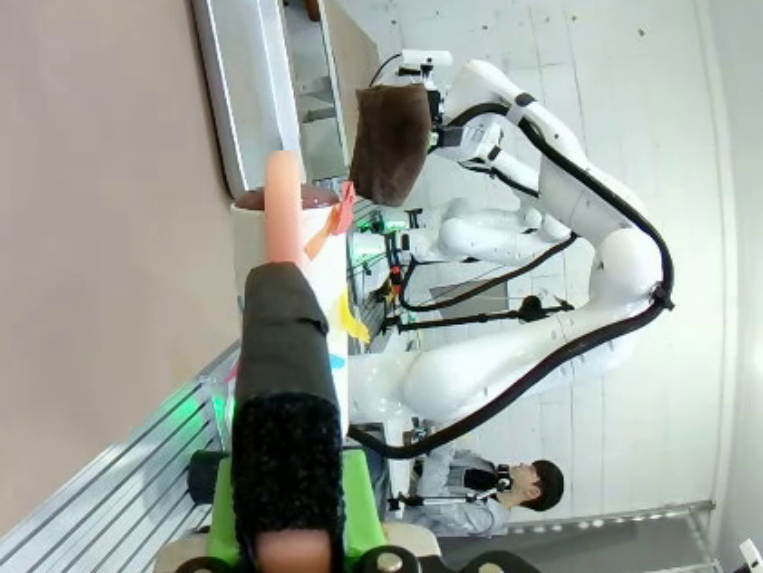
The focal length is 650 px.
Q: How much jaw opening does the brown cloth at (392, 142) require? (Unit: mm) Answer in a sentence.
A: The breadth of the brown cloth at (392, 142) is about 94 mm.
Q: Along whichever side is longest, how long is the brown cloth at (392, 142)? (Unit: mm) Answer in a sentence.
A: The maximum extent of the brown cloth at (392, 142) is roughly 154 mm.
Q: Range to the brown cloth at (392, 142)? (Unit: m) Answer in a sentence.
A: The distance between the lens and the brown cloth at (392, 142) is 0.806 m.
